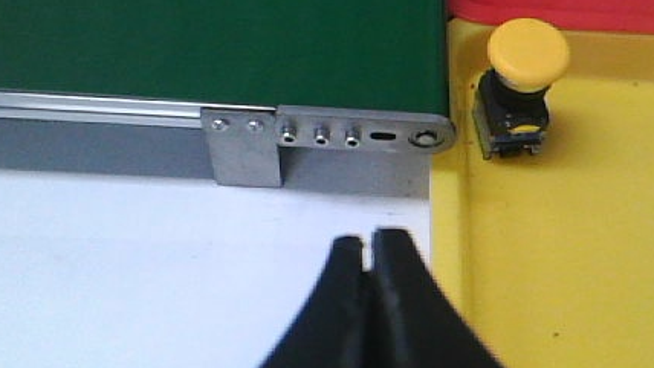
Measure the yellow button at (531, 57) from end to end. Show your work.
Actual size: about 3.6 cm
Edges: (508, 22), (549, 83)
Apparent size = sqrt((549 - 508)^2 + (83 - 22)^2) = 73 px
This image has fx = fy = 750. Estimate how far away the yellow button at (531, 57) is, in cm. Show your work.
Distance = focal length * actual size / apparent size = 750 * 3.6 / 73 = 37.0 cm
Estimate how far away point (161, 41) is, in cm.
34.9
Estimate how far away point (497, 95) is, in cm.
36.8
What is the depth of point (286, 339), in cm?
8.3
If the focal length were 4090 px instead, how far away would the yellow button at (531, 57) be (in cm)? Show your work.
Distance = focal length * actual size / apparent size = 4090 * 3.6 / 73 = 201.7 cm
